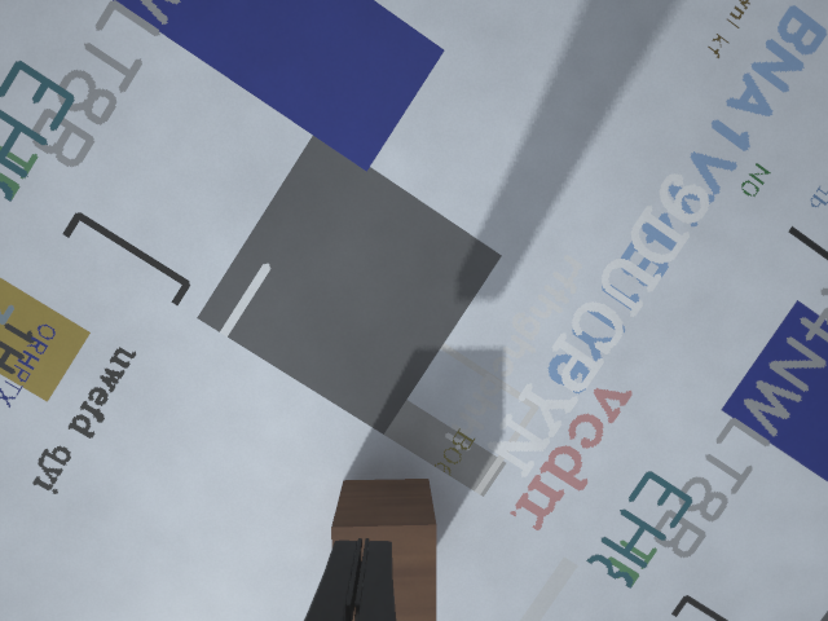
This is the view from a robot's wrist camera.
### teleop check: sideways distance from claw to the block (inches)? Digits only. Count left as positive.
-0.4

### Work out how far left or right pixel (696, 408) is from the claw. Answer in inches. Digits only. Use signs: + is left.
-4.9

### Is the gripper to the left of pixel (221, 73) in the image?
No.

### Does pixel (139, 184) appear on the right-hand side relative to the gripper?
No.

